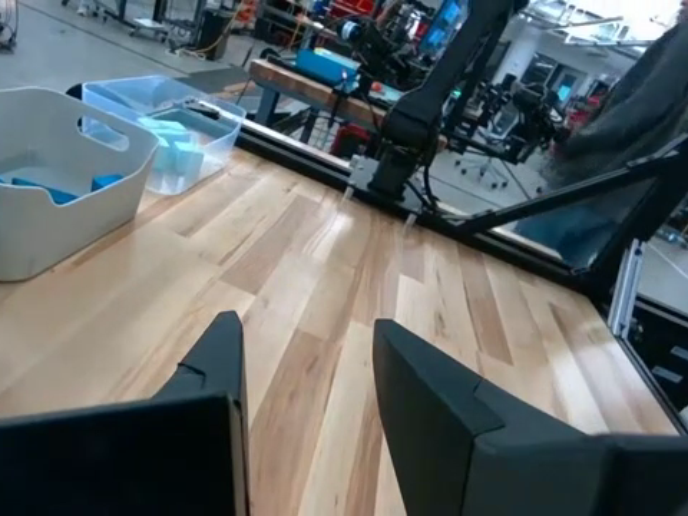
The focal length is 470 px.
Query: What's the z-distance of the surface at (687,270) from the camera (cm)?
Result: 402.2 cm
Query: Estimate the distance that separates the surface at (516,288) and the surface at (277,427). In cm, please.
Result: 47.7 cm
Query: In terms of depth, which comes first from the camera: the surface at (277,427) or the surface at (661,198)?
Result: the surface at (277,427)
